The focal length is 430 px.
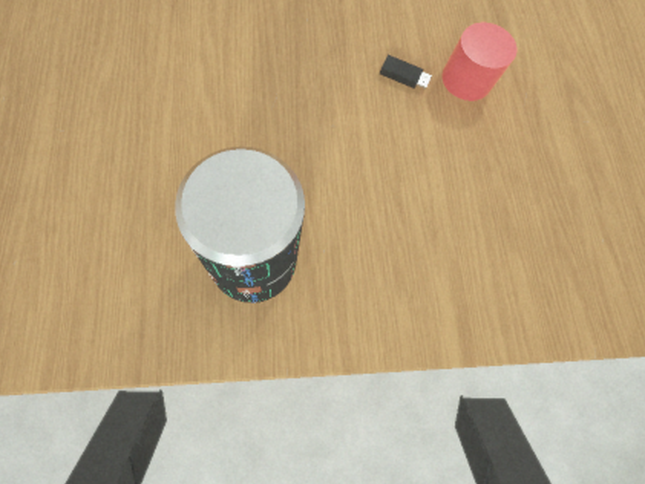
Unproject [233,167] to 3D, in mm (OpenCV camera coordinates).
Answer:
(-46, -39, 218)

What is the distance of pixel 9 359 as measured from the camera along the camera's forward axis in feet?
0.958

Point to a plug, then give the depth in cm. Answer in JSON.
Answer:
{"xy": [405, 72], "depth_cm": 38.4}

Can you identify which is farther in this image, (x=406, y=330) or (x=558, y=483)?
(x=558, y=483)

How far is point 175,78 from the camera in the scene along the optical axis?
0.371 meters

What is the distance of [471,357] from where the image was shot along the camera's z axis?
324mm

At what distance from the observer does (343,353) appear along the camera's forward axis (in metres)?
0.316

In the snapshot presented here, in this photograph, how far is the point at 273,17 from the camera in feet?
1.315

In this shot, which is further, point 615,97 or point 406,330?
point 615,97

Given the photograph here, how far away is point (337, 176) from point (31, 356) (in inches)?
10.31

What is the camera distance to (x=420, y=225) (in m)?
0.352

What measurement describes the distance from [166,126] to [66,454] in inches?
33.87

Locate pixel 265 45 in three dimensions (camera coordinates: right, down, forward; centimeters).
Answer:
(-5.3, -18.5, 39.0)

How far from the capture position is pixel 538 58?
0.415 metres

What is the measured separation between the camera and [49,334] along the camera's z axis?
299mm

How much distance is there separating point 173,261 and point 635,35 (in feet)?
1.630

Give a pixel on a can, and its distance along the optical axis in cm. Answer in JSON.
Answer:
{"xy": [242, 221], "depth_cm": 21.0}

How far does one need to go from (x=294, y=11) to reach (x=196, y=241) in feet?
0.991

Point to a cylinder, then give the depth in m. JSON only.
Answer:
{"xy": [478, 60], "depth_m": 0.352}
